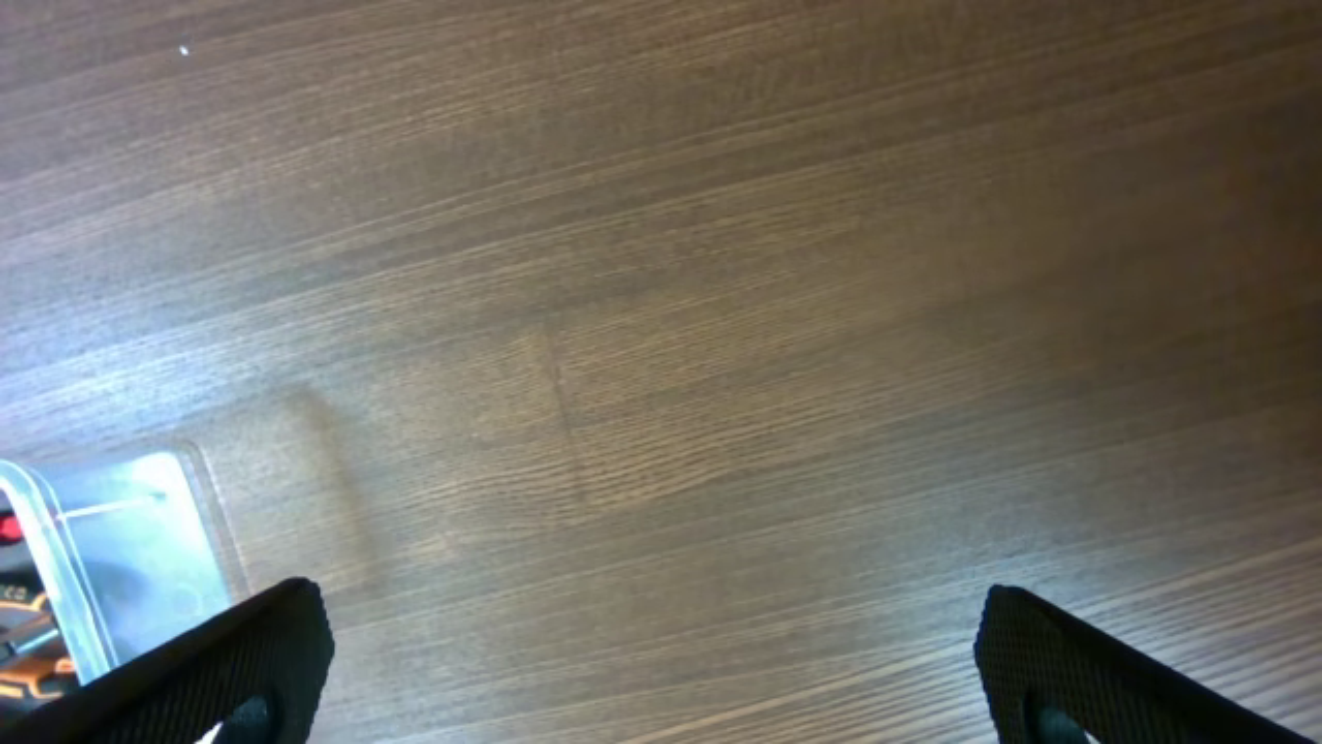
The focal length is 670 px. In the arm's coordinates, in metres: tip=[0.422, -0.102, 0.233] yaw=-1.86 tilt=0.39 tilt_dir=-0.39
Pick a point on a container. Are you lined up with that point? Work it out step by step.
Container: at (124, 546)
Going straight down, the gripper lands at: (638, 417)
Error right in the image ≈ -0.264 m
Error up in the image ≈ -0.067 m
Image right, in the arm's axes = (cos(yaw), sin(yaw)) = (cos(-1.86), sin(-1.86)) = (-0.285, -0.958)
Image up, in the arm's axes = (-sin(yaw), cos(yaw)) = (0.958, -0.285)
Move = error right × image right + error up × image up = -0.264 × (-0.285, -0.958) + (-0.067) × (0.958, -0.285) = (0.011, 0.272) m
Target = tip + move = (0.422, -0.102) + (0.011, 0.272) = (0.433, 0.170) m
Distance to move = √(0.011² + 0.272²) = 0.272 m
Lined up (within 0.02 m)? 0.272 ≥ 0.02, so no
